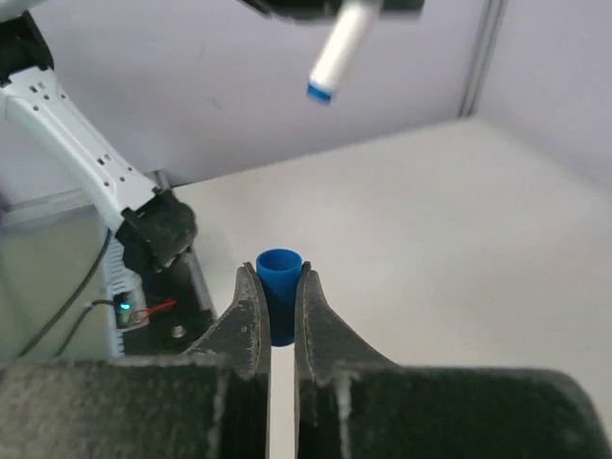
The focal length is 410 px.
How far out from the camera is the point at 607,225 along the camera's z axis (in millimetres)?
686

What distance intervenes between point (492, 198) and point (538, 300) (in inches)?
8.89

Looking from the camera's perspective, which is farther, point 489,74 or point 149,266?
point 489,74

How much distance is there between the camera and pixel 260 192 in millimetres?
729

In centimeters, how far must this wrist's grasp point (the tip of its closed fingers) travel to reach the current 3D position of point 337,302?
41.2

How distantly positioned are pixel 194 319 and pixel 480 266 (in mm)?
409

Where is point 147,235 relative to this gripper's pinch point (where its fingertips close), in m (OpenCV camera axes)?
(-0.166, -0.010, 0.296)

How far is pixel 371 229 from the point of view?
661 mm

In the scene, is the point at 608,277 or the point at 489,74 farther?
the point at 489,74

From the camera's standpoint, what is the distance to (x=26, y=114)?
41.7 centimetres

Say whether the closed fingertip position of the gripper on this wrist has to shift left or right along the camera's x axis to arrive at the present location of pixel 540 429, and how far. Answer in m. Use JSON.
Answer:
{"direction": "right", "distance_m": 0.025}

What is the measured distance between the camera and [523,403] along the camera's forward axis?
0.03 m

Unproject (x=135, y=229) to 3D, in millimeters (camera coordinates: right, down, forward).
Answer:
(-186, -1, 440)

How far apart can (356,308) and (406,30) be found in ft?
1.98

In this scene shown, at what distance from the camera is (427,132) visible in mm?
902

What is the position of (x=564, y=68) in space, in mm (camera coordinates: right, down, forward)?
(478, -298, 776)

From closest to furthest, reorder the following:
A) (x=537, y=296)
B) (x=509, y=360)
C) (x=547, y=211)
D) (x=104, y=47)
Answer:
(x=509, y=360), (x=537, y=296), (x=104, y=47), (x=547, y=211)

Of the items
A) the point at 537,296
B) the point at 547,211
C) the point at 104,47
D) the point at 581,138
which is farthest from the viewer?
the point at 581,138

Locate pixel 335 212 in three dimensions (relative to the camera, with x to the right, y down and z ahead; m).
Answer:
(0.048, -0.028, 0.690)

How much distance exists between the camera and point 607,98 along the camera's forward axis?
0.72 m

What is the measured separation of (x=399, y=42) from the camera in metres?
0.85

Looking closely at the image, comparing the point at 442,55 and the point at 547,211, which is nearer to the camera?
the point at 547,211

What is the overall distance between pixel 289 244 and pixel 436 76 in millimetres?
580

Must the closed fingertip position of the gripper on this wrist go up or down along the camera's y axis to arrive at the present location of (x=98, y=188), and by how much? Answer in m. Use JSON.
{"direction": "up", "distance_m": 0.061}

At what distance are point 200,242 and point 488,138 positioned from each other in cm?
64.5

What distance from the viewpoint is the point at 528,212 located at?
27.67 inches

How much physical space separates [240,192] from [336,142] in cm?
30.9
